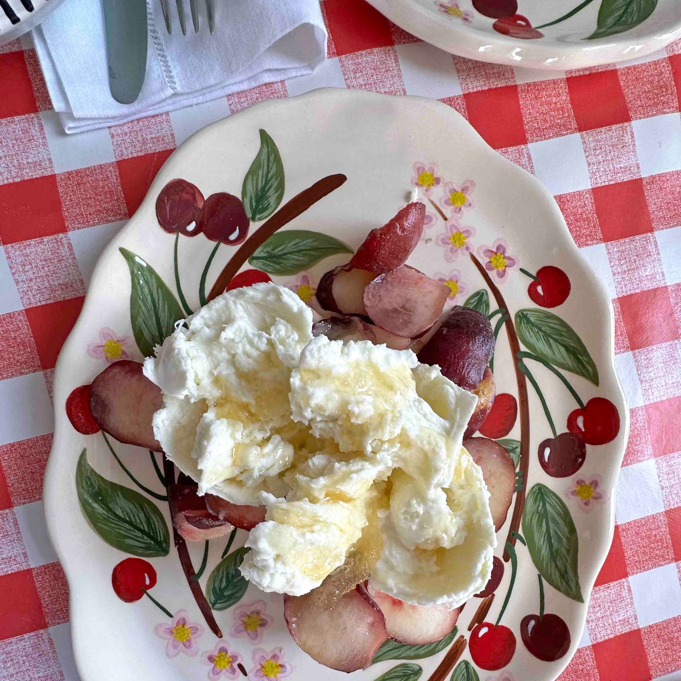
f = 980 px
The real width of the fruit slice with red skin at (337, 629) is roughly 1.9 inches.
